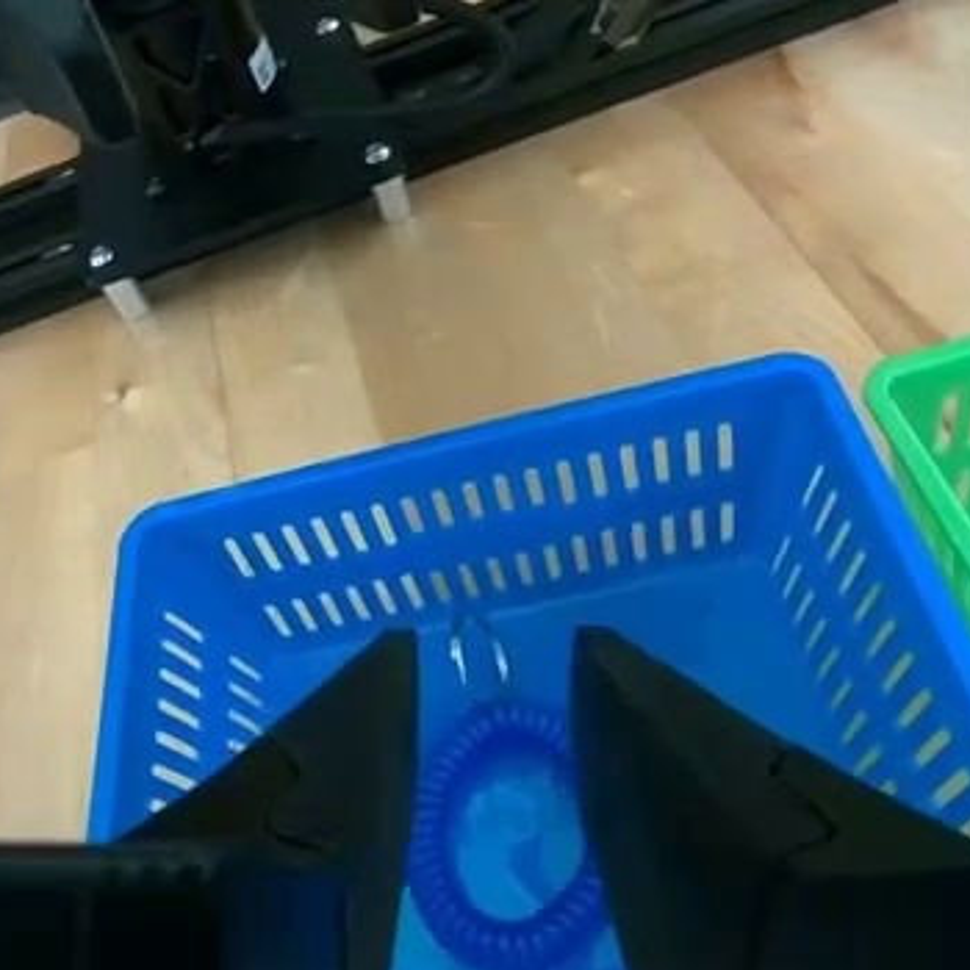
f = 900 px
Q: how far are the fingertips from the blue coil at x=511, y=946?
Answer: roughly 9.7 centimetres
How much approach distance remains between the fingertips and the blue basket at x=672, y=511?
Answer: roughly 9.7 centimetres
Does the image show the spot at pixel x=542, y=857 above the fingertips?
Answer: no
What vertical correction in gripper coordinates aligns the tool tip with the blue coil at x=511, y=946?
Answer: down: 8.8 centimetres
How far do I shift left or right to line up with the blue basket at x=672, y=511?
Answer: right: 4.8 centimetres
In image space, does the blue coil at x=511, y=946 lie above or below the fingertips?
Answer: below
